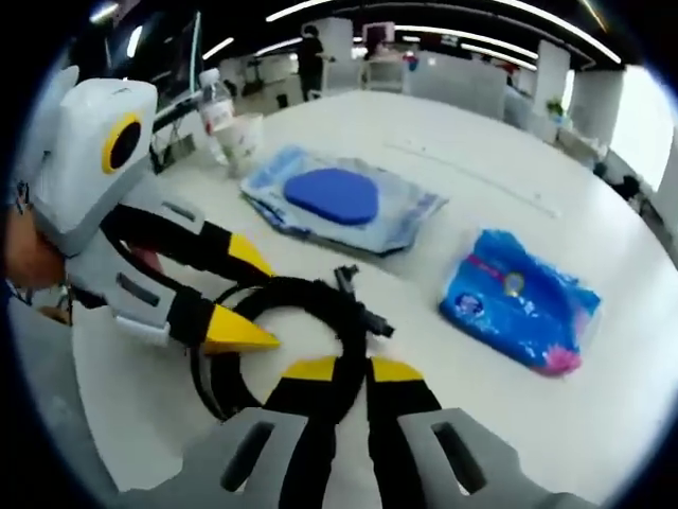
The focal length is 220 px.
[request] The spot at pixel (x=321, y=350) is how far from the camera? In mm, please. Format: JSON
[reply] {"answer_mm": 131}
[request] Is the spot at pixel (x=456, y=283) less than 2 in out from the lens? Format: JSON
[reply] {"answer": false}
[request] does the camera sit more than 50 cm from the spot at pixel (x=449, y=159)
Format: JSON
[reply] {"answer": false}
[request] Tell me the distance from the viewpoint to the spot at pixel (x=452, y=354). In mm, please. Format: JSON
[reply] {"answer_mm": 124}
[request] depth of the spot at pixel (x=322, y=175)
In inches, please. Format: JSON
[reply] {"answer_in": 9.5}
